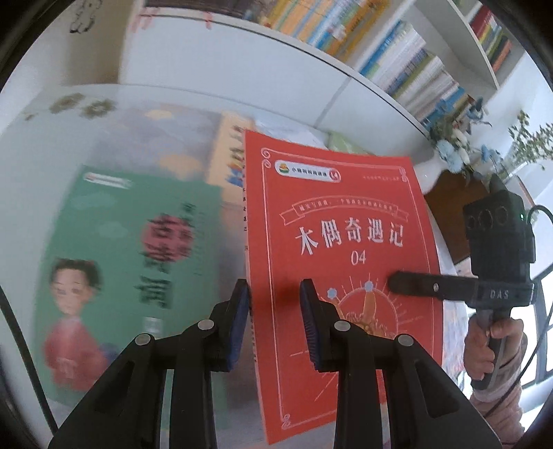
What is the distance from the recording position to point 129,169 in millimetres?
205

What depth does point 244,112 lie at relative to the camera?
1.281 feet

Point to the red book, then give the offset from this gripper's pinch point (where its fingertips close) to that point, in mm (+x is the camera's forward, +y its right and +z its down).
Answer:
(339, 241), offset (21, 48, -26)

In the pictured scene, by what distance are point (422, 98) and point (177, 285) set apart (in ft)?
2.48

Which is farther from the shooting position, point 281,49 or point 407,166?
point 281,49

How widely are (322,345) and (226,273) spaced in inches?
5.61

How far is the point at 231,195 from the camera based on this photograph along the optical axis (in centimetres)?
24.2

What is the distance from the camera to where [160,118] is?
28.1cm

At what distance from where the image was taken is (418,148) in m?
0.56

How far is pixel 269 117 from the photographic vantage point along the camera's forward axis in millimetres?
408

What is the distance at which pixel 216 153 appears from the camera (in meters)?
0.27

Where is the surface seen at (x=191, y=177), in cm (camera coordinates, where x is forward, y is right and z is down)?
(23.9, -10.1, -6.4)

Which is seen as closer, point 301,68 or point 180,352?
point 180,352

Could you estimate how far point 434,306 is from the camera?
14.1cm

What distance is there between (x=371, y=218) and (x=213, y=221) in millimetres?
142

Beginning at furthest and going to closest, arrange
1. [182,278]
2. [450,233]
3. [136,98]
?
1. [450,233]
2. [136,98]
3. [182,278]

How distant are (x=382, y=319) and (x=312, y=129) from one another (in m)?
0.48

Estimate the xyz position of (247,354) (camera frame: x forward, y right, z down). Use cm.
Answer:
(16.1, -2.3, 10.8)
